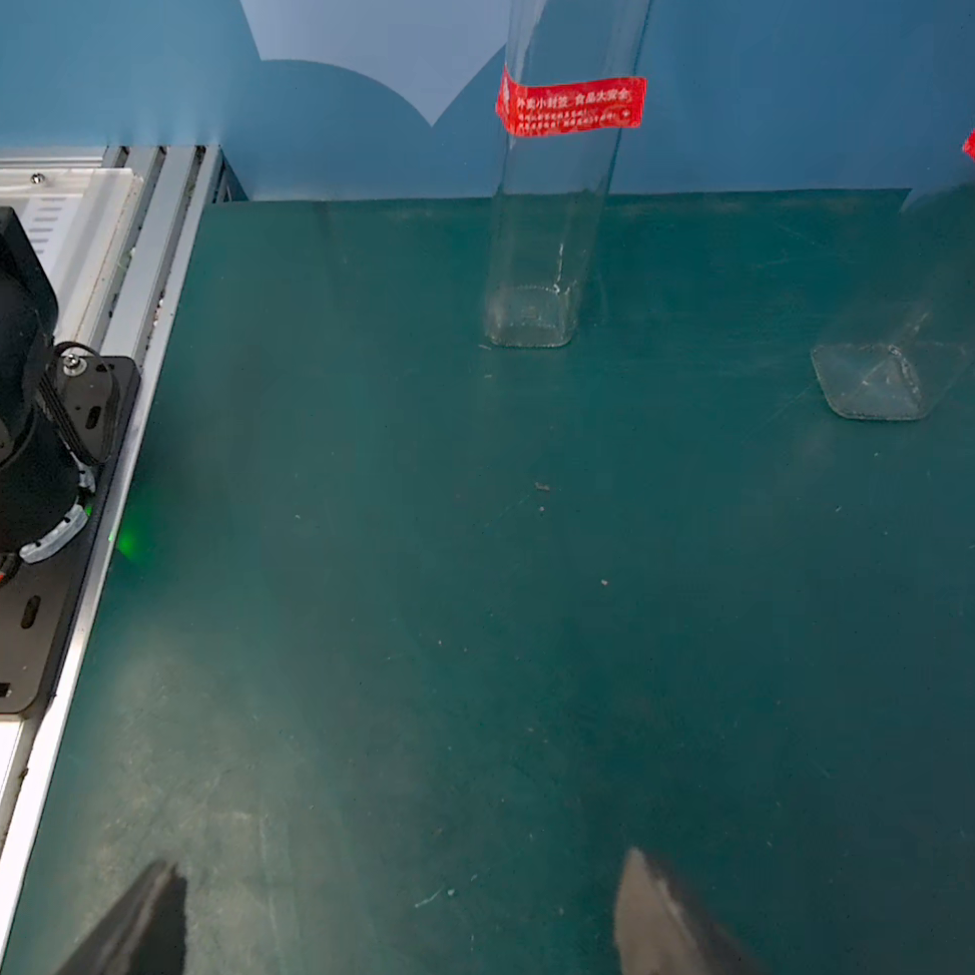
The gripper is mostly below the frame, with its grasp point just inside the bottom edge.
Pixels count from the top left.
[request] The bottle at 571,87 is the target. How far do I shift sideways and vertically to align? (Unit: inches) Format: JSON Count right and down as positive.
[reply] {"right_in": 3.0, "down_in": -4.5}
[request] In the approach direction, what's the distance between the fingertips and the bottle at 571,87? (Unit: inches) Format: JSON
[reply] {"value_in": 10.9}
